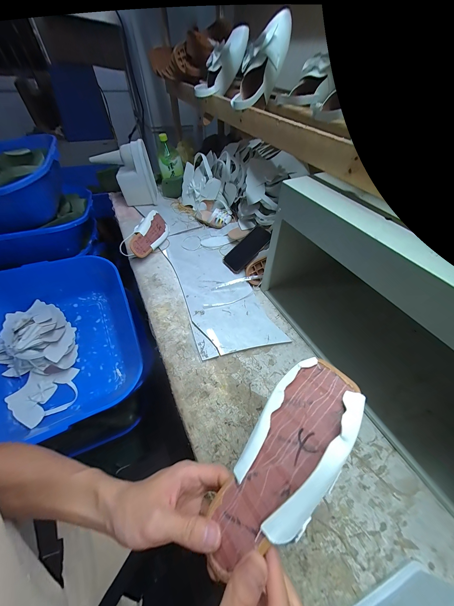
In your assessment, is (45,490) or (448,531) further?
(448,531)

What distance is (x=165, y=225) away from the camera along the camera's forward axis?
0.69m

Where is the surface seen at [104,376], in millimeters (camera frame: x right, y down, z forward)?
(-441, 263, 748)

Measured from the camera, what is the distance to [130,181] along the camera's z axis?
2.414ft

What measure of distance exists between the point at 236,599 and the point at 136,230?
0.69 m

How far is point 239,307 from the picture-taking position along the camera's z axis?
0.53 metres

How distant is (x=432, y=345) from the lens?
1.470ft

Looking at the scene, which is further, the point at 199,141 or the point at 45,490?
the point at 199,141

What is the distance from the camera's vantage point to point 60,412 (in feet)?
2.18

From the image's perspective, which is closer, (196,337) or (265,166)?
(196,337)

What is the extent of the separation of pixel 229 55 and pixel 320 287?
0.60m

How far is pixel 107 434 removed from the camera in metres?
0.80

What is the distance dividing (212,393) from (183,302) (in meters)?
0.24

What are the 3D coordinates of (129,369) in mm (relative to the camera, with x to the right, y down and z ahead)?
(-360, 244, 770)

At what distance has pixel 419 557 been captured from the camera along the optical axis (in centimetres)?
27.5

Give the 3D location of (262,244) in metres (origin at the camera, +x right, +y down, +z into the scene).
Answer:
(0.100, -0.162, 0.580)

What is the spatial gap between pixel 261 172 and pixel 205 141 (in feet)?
1.50

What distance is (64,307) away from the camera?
2.785ft

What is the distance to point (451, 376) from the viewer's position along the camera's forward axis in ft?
1.34

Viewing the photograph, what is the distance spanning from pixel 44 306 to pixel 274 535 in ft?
3.29

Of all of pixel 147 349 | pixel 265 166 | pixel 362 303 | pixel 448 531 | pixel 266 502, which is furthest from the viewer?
pixel 147 349

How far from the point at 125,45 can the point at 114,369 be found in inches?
47.51

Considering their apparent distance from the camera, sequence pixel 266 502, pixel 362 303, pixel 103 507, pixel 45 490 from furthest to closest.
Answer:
pixel 362 303
pixel 45 490
pixel 103 507
pixel 266 502
